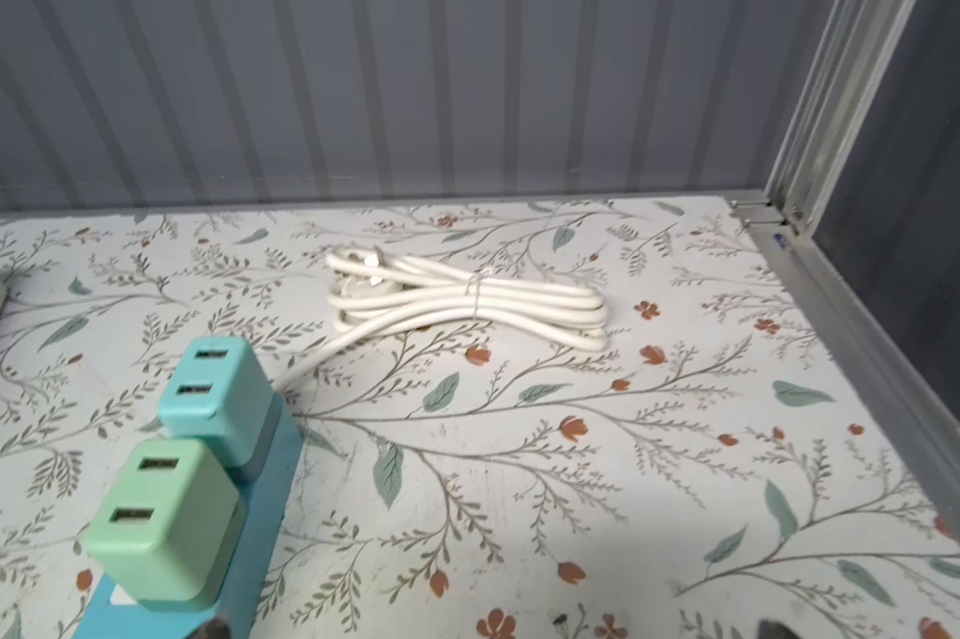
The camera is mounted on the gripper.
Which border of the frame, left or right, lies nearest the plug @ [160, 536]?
Left
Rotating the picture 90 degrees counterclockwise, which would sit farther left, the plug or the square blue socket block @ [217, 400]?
The square blue socket block
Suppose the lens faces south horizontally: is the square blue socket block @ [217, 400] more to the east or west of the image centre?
East
